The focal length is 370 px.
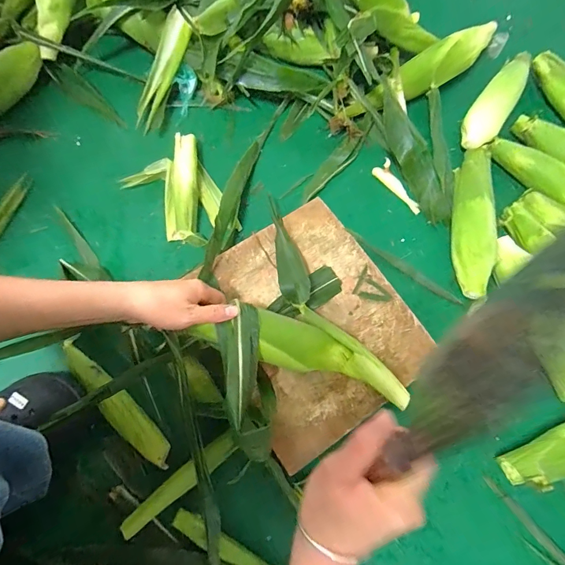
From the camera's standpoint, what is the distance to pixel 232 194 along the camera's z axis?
53.7 centimetres

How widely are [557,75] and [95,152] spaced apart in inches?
30.28

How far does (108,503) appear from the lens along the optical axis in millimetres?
456

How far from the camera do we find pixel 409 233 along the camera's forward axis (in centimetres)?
57.4

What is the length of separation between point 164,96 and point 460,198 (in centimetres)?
49.0

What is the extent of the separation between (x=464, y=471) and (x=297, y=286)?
32.3 centimetres

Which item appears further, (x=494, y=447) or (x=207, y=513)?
(x=494, y=447)

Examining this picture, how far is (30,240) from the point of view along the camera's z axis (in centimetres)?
54.2

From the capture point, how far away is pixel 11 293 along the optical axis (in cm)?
32.7

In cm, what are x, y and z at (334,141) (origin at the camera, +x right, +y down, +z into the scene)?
(8.4, -23.0, 60.3)

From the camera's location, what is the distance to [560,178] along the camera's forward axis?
55.2 centimetres

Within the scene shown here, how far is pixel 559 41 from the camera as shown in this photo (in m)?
0.864

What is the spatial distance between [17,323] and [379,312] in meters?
0.417

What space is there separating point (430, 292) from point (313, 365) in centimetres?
21.7

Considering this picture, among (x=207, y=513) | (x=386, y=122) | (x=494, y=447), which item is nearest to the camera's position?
(x=207, y=513)

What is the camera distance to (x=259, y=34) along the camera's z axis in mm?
523

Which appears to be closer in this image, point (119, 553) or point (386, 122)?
point (119, 553)

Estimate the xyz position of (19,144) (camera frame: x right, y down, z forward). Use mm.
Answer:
(-418, -220, 589)

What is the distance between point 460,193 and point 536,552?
47.1 centimetres

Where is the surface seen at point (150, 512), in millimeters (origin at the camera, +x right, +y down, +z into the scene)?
(-155, 270, 435)

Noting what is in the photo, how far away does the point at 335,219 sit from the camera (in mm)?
557

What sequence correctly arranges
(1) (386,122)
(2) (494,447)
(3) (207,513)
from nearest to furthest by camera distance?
(3) (207,513) < (2) (494,447) < (1) (386,122)

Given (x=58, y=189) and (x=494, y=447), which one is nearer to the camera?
(x=494, y=447)
